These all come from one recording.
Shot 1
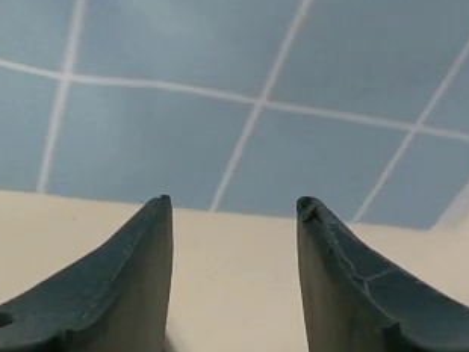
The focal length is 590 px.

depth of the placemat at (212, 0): 21.8cm.
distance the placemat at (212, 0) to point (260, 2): 1.9cm.
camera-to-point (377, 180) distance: 30.8cm.
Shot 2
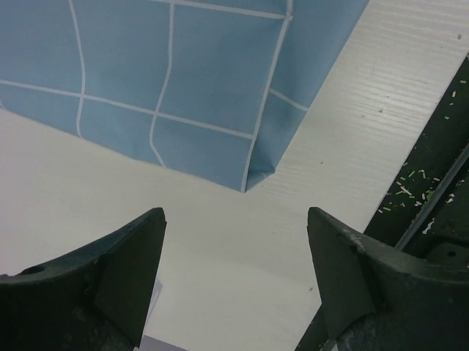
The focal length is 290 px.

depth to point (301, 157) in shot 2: 23.7cm.
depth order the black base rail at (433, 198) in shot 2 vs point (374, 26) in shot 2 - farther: The black base rail at (433, 198) in shot 2.
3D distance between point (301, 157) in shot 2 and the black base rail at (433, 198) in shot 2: 11.4cm.
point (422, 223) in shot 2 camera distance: 24.5cm.
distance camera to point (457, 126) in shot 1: 29.1cm.
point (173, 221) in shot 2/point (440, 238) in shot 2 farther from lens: Point (173, 221) in shot 2.
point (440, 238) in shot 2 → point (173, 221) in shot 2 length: 25.5cm.
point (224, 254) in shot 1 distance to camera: 32.7cm.
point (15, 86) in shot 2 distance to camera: 26.7cm.
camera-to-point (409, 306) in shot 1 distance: 8.1cm.
